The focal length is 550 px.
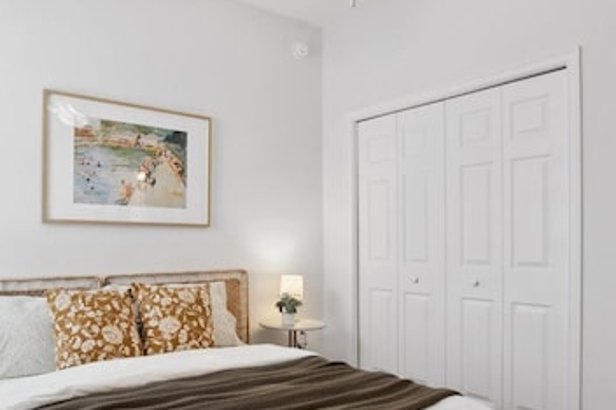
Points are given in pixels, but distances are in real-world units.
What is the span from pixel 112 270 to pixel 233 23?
188 cm

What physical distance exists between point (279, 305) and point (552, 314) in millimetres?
1667

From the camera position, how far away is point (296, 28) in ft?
14.0

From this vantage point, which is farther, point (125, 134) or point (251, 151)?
point (251, 151)

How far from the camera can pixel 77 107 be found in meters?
3.11

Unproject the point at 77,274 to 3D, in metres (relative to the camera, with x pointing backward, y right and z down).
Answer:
(-3.05, -1.31, 0.39)

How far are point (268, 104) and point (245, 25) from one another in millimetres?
559

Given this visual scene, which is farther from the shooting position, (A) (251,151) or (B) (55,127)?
(A) (251,151)

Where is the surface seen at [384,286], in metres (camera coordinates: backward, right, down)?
(-3.88, 0.53, 0.58)

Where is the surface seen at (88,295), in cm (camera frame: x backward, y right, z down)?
(-269, -110, 45)

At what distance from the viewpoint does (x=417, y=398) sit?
79.9 inches

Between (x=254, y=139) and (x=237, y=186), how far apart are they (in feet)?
1.23

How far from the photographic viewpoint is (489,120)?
332 cm

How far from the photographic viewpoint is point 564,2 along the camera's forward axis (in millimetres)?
3032

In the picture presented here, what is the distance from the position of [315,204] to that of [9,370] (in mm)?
2481

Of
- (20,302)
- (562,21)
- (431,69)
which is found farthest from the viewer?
(431,69)

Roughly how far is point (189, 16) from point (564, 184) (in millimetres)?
2487

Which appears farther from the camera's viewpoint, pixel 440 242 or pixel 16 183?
pixel 440 242

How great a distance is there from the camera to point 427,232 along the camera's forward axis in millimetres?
3615

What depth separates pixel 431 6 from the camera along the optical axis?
366 centimetres

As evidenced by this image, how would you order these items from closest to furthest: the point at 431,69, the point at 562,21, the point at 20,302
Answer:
1. the point at 20,302
2. the point at 562,21
3. the point at 431,69

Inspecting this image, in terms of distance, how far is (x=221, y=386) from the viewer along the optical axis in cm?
210

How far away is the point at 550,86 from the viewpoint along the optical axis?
307 centimetres
